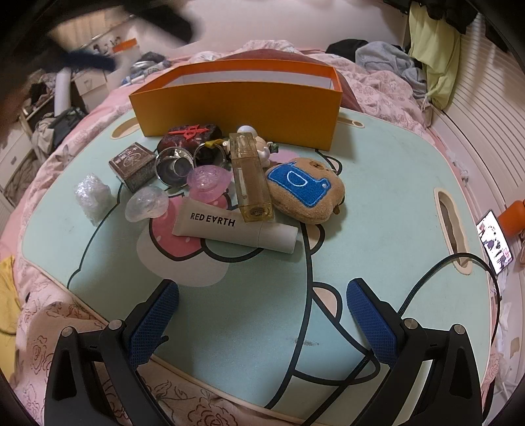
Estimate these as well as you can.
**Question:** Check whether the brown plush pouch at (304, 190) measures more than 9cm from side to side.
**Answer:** Nope

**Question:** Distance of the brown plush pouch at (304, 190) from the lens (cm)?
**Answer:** 11.9cm

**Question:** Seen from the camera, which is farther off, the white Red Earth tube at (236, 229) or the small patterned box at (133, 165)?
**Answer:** The small patterned box

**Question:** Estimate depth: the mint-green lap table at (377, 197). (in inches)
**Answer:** 6.1in

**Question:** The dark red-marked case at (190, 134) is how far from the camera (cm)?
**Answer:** 16.6cm

